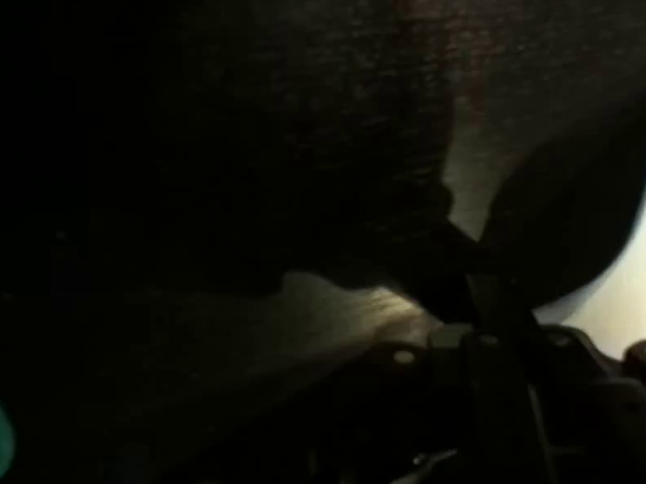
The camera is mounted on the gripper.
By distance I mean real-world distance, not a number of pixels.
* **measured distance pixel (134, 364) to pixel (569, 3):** 13 cm
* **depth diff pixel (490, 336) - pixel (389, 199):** -2 cm
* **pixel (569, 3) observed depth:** 14 cm
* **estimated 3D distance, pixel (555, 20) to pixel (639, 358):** 8 cm
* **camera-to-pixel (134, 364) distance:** 15 cm
